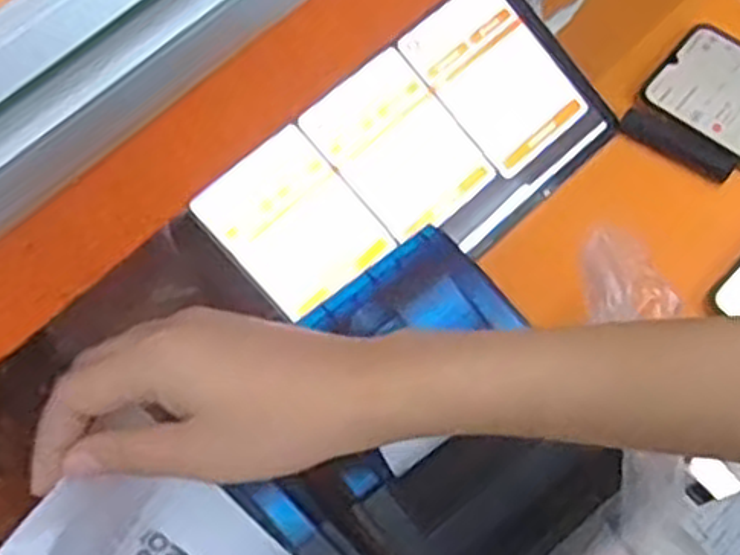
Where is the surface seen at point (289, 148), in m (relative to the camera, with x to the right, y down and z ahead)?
(-0.044, -0.076, 0.583)

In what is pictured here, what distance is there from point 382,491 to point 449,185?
215 mm

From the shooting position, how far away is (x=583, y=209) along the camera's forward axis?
0.600 m

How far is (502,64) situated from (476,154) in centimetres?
6.2

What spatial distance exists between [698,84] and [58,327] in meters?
0.415

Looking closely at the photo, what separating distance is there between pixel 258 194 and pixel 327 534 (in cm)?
20.8

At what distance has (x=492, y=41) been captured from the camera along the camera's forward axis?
60.5 centimetres

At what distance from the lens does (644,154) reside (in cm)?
60.0

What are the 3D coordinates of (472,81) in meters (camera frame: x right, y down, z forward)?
(0.066, -0.124, 0.599)

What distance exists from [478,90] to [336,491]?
10.58 inches

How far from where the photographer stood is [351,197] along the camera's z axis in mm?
588

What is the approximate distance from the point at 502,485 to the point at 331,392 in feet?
0.537

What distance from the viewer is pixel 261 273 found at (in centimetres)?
57.9

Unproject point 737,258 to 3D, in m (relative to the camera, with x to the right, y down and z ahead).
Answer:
(0.225, -0.011, 0.557)

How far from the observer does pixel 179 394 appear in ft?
1.123

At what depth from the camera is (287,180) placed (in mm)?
584

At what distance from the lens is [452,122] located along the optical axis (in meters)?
0.596

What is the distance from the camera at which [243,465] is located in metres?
0.347
